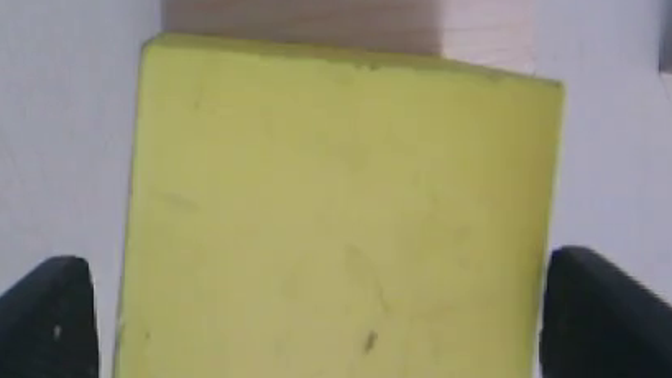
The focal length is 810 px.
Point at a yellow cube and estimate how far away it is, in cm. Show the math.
Location: (339, 209)
Edge pixels: (126, 253), (537, 289)
Apparent size = sqrt((537 - 126)^2 + (289 - 253)^2) = 413 px
Real size: about 5.8 cm
Depth = focal length * real size / apparent size = 810 * 5.8 / 413 = 11.4 cm
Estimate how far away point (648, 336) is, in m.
0.090
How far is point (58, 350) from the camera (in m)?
0.103
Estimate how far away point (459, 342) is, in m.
0.115
